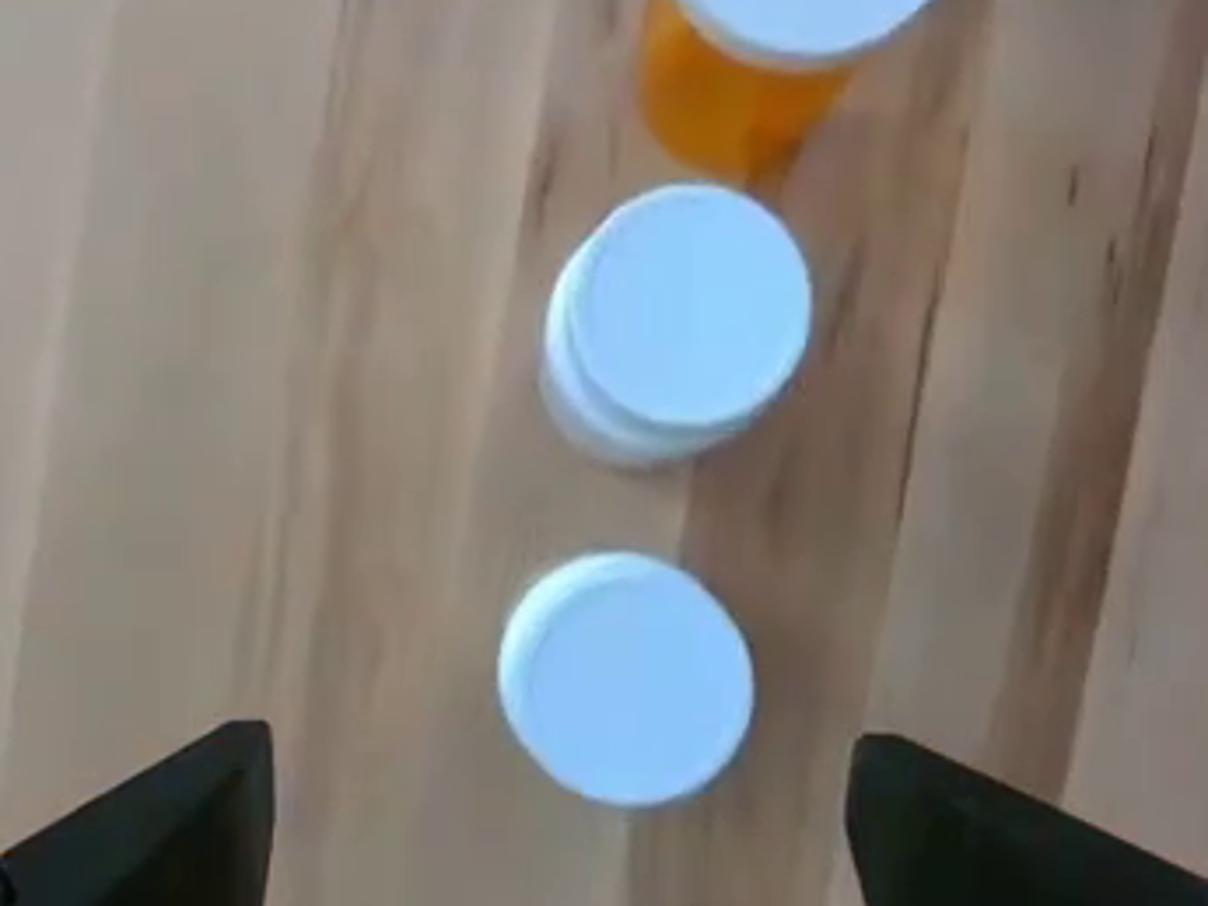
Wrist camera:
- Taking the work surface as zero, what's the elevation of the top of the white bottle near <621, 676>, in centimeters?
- 7.1 cm
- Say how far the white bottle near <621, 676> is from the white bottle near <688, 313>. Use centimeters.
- 5.4 cm
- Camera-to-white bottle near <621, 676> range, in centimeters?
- 16.7 cm
